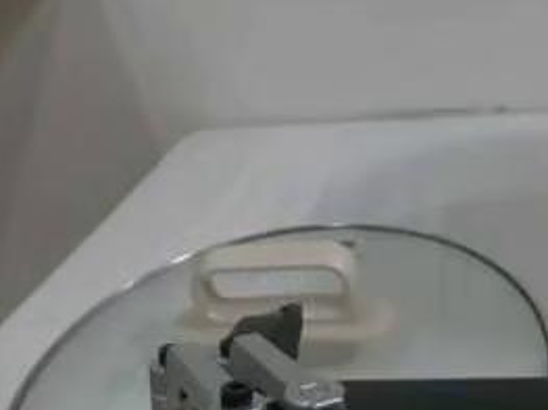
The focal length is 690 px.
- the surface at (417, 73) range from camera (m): 0.68
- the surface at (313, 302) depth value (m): 0.37
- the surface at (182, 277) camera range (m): 0.49
